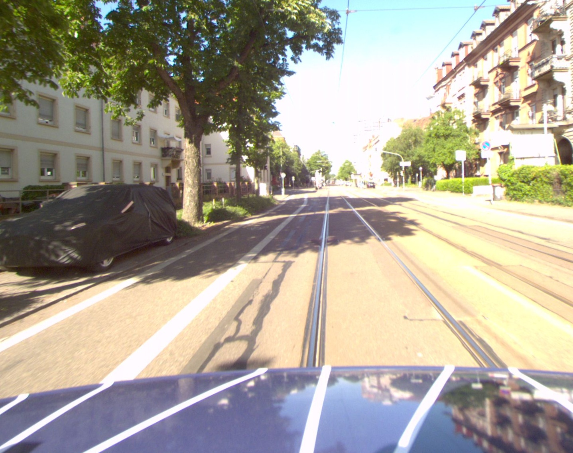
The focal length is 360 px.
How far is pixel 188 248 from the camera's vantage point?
10.7 m

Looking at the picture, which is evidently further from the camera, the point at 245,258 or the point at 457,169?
the point at 457,169

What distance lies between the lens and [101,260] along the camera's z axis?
24.3 ft

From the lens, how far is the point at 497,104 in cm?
3301

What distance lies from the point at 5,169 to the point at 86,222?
14465 mm

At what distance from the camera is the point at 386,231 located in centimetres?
1125

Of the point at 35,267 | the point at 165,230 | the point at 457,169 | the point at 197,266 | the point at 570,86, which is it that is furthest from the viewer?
the point at 457,169

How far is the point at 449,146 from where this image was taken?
35.0 metres

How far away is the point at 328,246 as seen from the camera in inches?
373

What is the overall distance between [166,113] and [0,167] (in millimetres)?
18023

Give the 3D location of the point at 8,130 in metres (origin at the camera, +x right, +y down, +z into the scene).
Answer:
(-12.92, -4.60, 18.31)

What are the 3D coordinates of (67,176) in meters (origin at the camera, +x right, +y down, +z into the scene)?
(-12.39, -3.00, 22.25)

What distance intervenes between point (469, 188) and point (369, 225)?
18508 mm

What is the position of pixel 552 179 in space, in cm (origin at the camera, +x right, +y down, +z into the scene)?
(1309, -226, 1628)

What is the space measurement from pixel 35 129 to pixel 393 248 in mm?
19887

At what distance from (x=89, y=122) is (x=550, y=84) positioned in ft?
106

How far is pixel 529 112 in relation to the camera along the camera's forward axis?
27.7 metres

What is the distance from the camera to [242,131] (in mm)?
19535

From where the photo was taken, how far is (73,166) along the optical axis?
22.7 m

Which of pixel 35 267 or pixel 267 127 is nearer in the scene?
pixel 35 267

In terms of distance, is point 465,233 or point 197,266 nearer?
point 197,266

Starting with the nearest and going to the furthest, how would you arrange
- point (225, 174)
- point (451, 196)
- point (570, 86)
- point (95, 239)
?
1. point (95, 239)
2. point (570, 86)
3. point (451, 196)
4. point (225, 174)

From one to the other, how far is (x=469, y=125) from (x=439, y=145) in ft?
24.0
